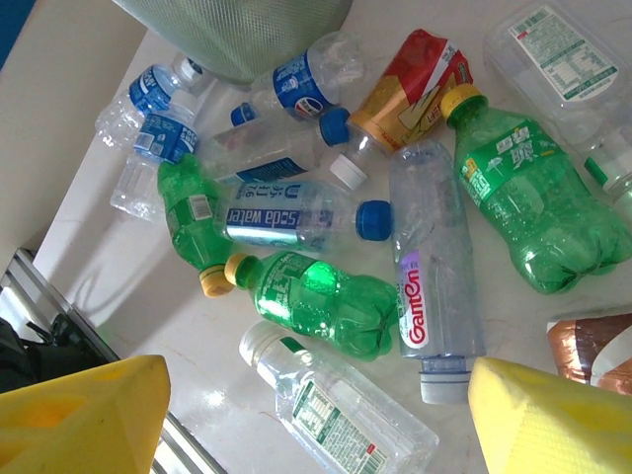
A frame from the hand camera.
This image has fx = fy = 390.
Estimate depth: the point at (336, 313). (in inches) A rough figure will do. ~11 inches
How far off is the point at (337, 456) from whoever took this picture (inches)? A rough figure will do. ~10 inches
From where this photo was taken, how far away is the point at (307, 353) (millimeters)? ~303 millimeters
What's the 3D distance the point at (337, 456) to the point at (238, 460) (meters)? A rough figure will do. ~0.15 meters
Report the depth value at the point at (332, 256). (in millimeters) ~352 millimeters
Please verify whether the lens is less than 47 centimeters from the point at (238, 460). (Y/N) Y
